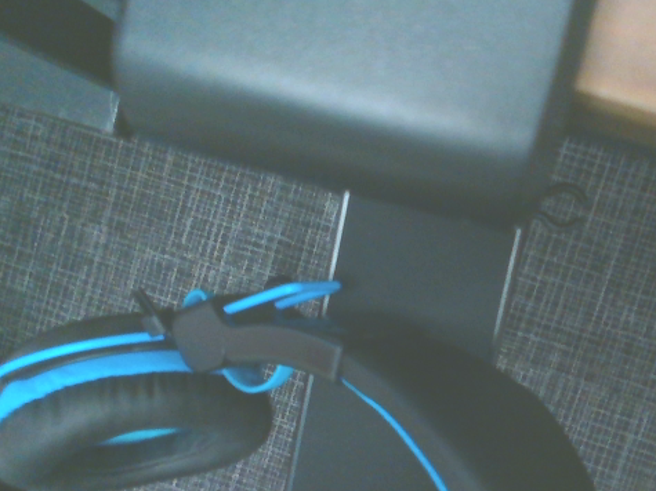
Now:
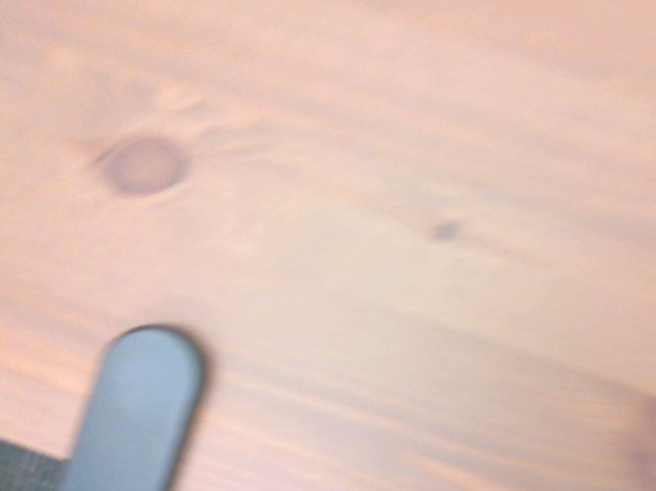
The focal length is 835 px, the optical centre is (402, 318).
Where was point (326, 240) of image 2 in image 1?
out of view
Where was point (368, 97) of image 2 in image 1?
out of view
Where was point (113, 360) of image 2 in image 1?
out of view
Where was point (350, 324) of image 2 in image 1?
out of view
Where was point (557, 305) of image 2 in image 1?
out of view
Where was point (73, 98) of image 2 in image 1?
out of view
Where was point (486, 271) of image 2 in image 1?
out of view
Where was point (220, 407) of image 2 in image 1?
out of view
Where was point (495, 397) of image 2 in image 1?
out of view
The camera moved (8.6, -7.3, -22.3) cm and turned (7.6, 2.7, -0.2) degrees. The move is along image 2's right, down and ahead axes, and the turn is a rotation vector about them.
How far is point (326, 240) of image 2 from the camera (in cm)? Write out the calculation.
Match in image 1: out of view, so can't triangulate
Depth by eye ≈ 29.4 cm
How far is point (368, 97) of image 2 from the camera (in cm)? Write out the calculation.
Match in image 1: out of view, so can't triangulate
Depth by eye ≈ 29.3 cm
